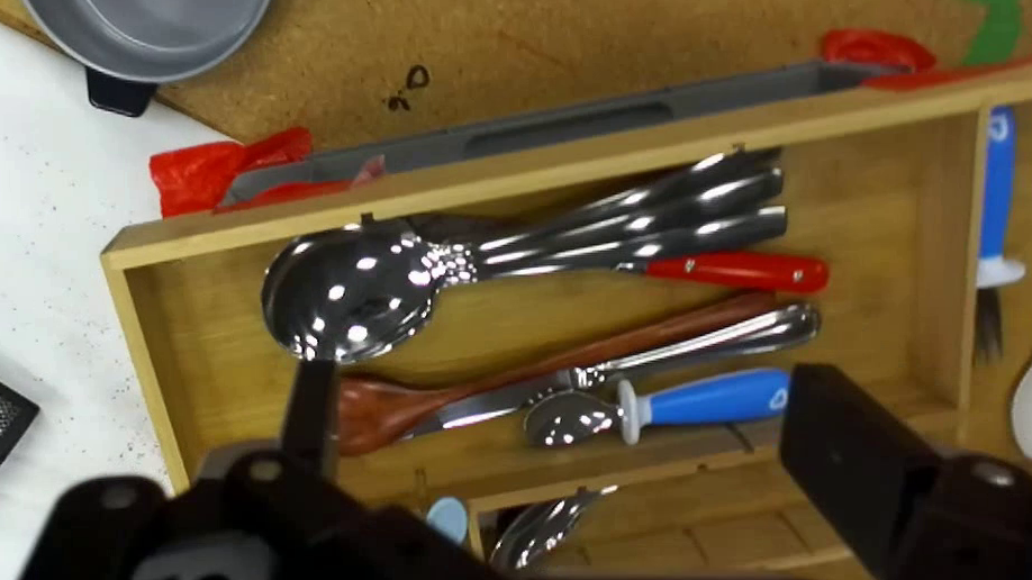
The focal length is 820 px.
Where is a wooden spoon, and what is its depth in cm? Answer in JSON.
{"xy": [385, 406], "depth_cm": 37.5}
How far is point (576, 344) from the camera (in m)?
0.39
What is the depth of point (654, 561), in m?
0.41
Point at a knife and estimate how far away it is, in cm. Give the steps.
Pixel: (779, 329)
Edges: (407, 433), (818, 317)
Apparent span = sqrt((818 - 407)^2 + (433 - 317)^2) = 427 px
Physical span ≈ 19.8 cm
Distance = focal length * physical span / apparent span = 820 * 19.8 / 427 = 38.0 cm
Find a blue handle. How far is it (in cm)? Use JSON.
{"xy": [999, 125], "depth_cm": 33.3}
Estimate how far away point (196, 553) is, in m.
0.11
